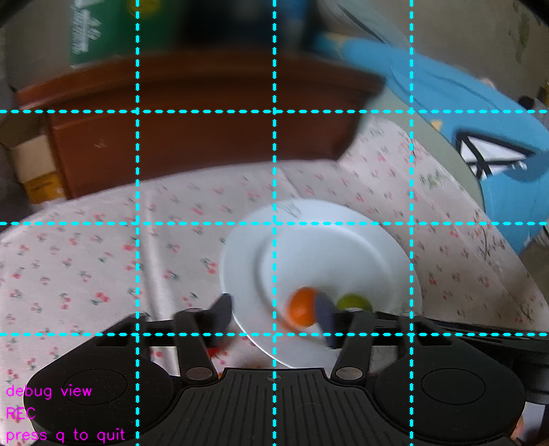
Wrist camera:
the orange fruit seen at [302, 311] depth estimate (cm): 19.8
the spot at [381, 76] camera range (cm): 30.9
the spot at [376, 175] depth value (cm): 36.8
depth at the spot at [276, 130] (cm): 33.6
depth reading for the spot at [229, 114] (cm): 28.8
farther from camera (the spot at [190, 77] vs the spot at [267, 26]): spot at [267, 26]
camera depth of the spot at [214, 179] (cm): 32.4
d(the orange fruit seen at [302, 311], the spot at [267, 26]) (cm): 49.9
